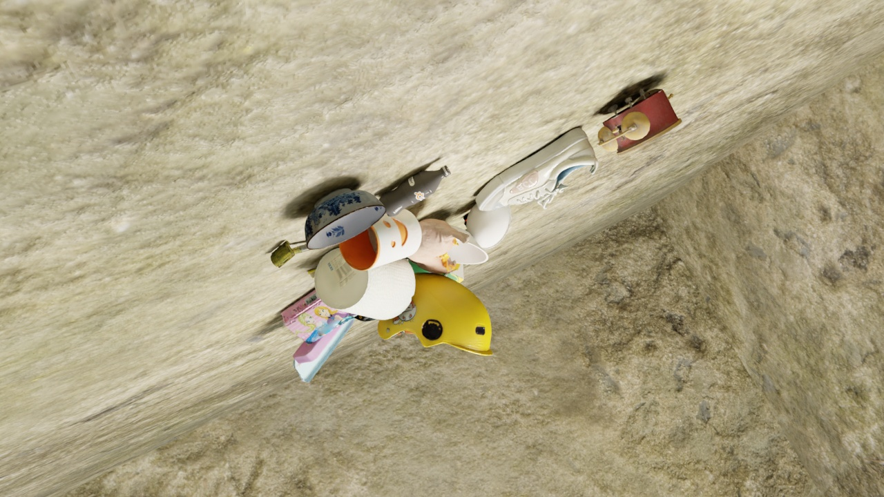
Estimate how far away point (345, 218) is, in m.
0.796
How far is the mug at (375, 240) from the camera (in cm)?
97.4
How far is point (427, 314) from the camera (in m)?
1.201
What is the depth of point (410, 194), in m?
0.884
